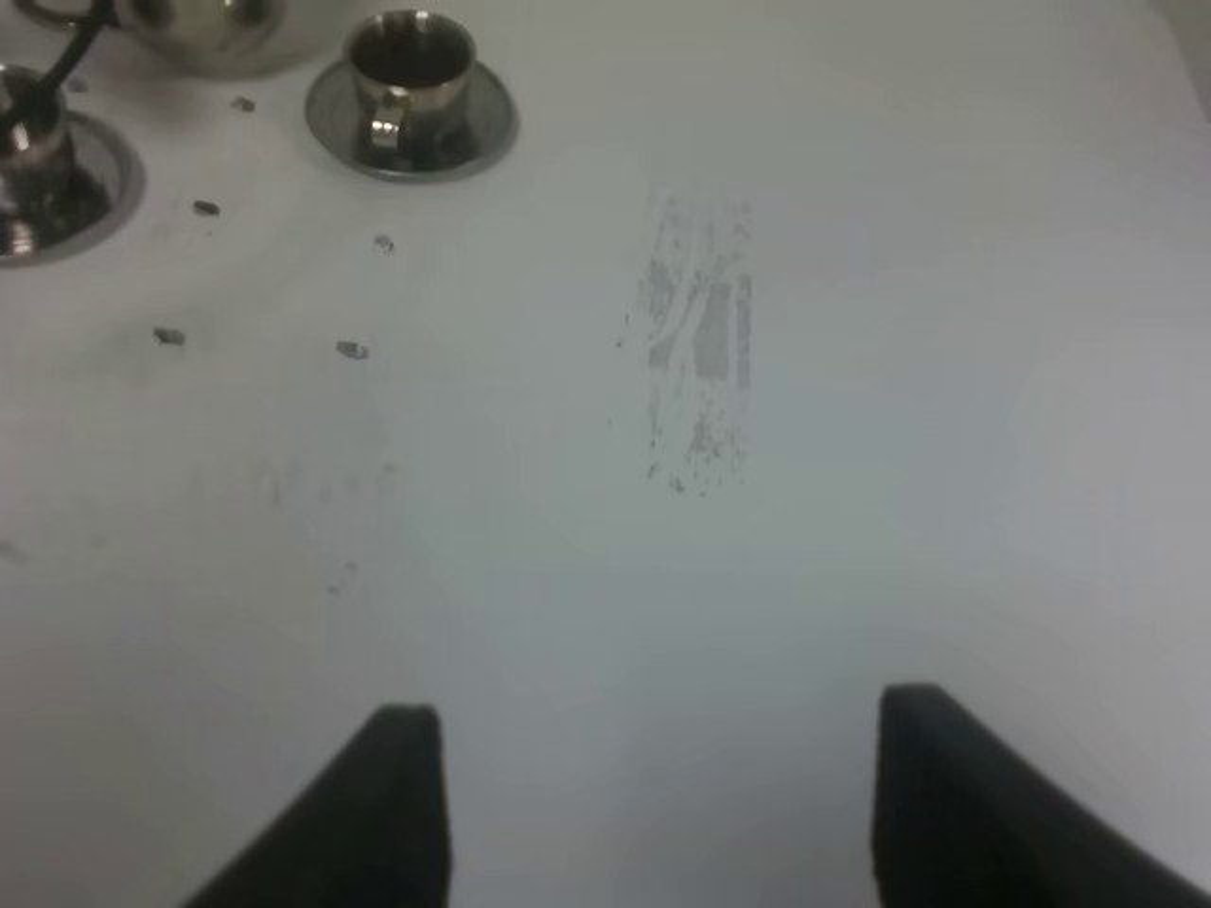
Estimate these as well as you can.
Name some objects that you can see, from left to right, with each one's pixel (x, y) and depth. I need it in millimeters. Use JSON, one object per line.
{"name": "metal cup", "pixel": [36, 156], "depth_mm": 481}
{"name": "metal saucer", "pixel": [108, 184], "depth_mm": 515}
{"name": "metal saucer", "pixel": [333, 114], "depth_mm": 560}
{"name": "metal cup", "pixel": [411, 70], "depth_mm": 560}

